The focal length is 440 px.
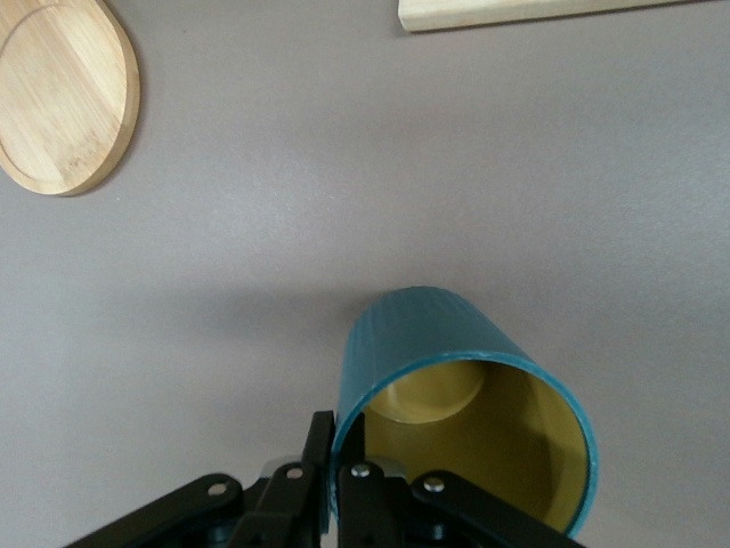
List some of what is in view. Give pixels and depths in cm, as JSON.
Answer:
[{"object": "cup", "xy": [457, 387], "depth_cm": 22.9}]

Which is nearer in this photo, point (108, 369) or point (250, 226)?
point (250, 226)

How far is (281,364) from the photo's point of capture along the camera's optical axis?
10.68 inches

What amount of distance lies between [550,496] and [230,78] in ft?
0.91

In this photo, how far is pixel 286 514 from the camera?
9.3cm

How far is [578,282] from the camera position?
217 mm

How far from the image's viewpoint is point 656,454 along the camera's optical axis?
209 mm

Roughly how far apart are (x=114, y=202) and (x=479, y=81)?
0.25 m

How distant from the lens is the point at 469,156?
0.23m

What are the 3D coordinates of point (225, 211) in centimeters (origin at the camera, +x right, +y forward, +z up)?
(-9.0, 27.9, 4.0)

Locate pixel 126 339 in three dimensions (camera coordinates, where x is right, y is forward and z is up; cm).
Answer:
(-17.0, 30.9, -4.5)

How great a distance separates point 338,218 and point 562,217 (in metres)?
0.12

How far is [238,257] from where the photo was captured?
0.28 m

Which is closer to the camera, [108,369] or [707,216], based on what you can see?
[707,216]

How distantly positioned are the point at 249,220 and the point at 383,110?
10.5 centimetres

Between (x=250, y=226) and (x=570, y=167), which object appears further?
(x=250, y=226)

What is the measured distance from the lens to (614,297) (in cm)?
21.2

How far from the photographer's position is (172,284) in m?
0.29
